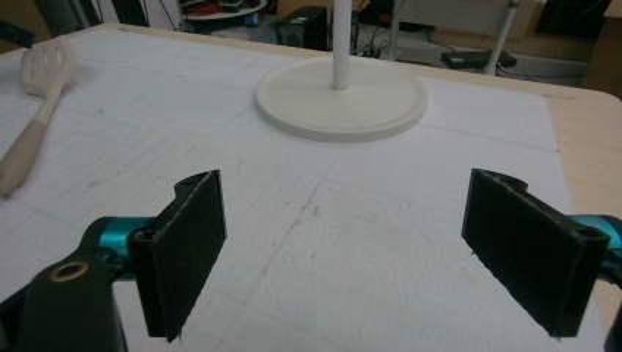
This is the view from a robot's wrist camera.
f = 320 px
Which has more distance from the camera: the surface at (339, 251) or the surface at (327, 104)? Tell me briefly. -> The farther one is the surface at (327, 104).
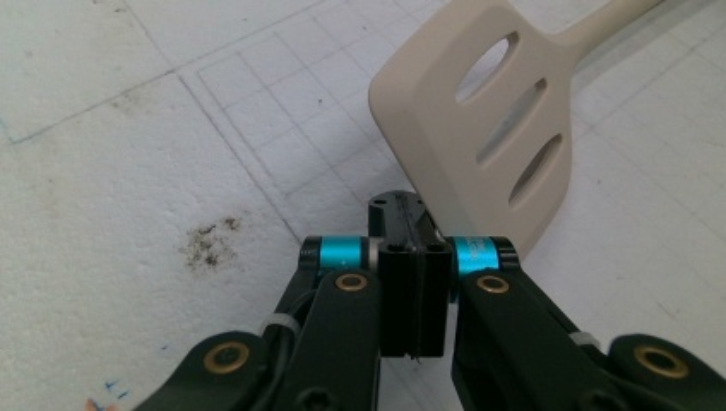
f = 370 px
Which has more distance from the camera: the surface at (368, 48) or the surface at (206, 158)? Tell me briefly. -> The farther one is the surface at (368, 48).
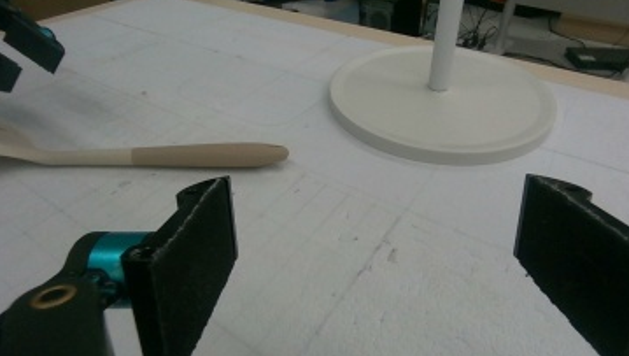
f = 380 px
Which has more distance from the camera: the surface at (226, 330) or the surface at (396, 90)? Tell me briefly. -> The farther one is the surface at (396, 90).
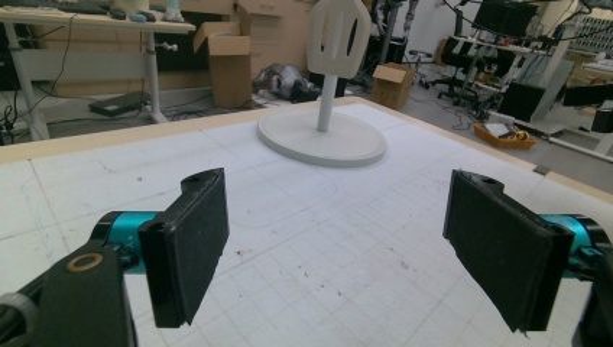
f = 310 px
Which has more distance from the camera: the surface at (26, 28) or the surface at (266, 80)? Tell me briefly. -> The farther one is the surface at (266, 80).
